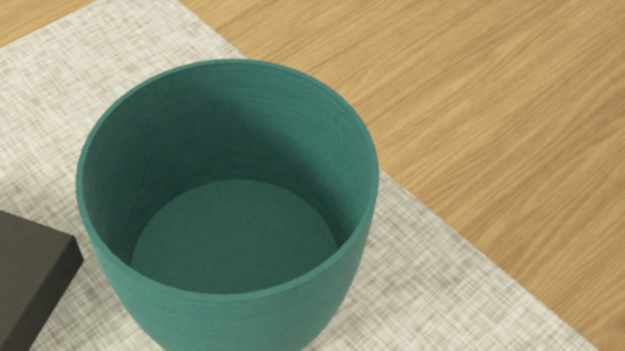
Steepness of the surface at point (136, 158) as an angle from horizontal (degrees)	86°
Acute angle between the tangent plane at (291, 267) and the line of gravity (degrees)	90°
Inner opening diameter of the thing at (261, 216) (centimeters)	14 centimeters
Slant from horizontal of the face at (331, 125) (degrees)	89°
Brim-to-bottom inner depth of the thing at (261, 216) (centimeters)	10 centimeters
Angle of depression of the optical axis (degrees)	53°
